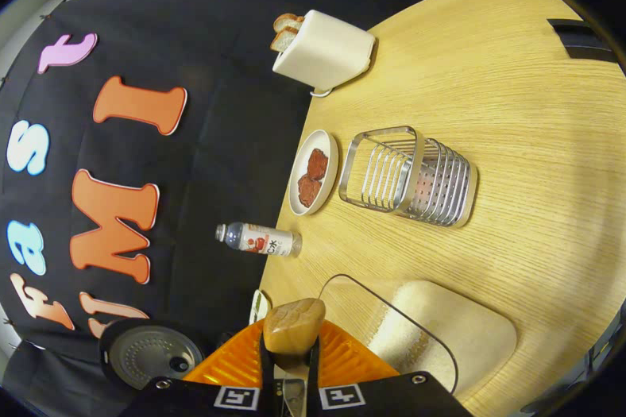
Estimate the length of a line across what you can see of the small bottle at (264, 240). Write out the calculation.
Actual size ≈ 18.8 cm
Edges: (215, 232), (300, 246)
Size in the image = √((300 − 215)² + (246 − 232)²) = 86 px
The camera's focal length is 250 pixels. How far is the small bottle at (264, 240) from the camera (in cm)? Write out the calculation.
Distance from the camera = focal length × actual size ÷ size in the image = 250 × 18.8 ÷ 86 = 54.7 cm
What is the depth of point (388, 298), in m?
0.269
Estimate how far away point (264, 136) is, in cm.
74.3
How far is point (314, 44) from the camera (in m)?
0.366
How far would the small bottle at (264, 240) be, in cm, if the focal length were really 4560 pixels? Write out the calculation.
Distance from the camera = focal length × actual size ÷ size in the image = 4560 × 18.8 ÷ 86 = 996.8 cm
